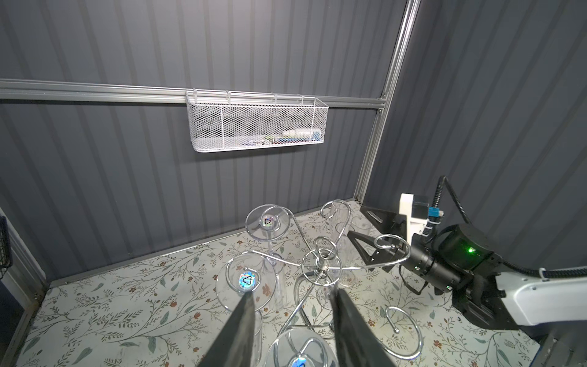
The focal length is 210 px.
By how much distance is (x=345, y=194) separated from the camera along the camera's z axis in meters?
1.078

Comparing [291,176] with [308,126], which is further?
[291,176]

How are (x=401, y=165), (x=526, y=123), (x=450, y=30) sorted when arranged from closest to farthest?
(x=526, y=123) < (x=450, y=30) < (x=401, y=165)

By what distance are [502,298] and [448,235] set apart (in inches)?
4.09

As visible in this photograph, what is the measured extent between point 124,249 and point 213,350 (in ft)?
2.577

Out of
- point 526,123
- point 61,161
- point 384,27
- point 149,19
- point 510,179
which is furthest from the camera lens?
point 384,27

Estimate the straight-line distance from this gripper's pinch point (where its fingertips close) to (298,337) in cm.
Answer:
15.0

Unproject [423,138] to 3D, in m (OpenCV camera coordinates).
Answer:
(0.498, -0.163, 0.790)

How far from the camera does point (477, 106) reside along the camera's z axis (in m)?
0.636

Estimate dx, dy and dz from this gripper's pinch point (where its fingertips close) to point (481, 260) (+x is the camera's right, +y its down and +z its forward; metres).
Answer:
(0.304, 0.064, 0.237)

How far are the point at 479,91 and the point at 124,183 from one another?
1.068m

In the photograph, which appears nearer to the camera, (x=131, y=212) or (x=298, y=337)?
(x=298, y=337)

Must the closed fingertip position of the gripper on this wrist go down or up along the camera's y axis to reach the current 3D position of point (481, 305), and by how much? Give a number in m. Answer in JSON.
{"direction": "down", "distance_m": 0.137}

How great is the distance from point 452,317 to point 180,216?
876mm

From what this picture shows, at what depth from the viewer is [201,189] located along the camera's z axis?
679 millimetres

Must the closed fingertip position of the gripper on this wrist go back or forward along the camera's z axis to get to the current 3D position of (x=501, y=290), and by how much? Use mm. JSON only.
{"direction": "forward", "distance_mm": 223}

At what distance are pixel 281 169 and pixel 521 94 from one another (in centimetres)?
72.9

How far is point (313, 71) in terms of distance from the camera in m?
0.684

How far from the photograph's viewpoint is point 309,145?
819mm

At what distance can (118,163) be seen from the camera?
0.536 meters

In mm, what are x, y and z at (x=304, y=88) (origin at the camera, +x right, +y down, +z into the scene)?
(35, -302, 694)

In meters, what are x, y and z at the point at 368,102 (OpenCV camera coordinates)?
(0.308, -0.313, 0.845)

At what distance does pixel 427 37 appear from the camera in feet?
2.386

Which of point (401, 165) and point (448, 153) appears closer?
point (448, 153)

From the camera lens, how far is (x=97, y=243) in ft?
1.955

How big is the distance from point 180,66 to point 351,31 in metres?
0.546

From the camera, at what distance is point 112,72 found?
0.456 m
